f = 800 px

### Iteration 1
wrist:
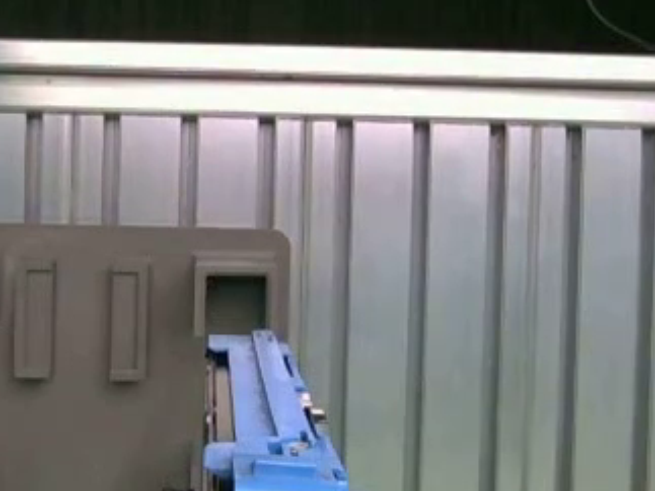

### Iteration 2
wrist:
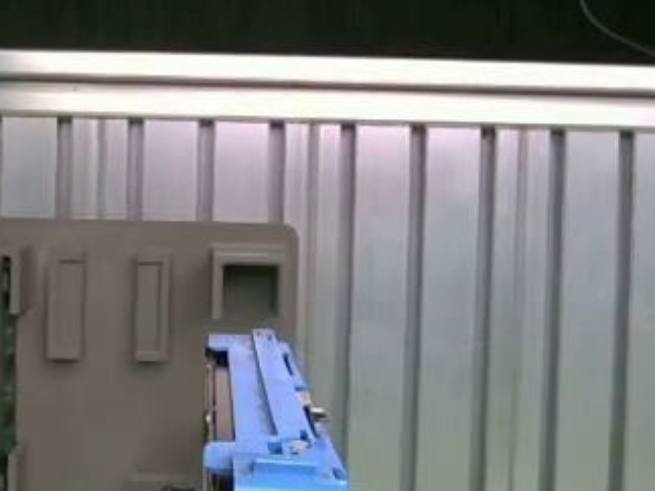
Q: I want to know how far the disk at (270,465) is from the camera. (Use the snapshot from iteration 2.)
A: It's about 13.8 cm away.
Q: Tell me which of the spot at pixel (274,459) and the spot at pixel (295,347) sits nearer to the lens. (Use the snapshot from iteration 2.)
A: The spot at pixel (274,459).
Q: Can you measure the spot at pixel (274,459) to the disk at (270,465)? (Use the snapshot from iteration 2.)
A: That's roughly 0.2 cm.
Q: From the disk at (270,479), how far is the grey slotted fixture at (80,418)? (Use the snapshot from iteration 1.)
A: Approximately 28.9 cm.
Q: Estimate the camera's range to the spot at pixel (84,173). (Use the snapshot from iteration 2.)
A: That's 43.4 cm.
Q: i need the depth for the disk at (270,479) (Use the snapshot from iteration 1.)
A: Approximately 13.6 cm.
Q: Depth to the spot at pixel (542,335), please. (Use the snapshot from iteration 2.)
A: 48.0 cm from the camera.
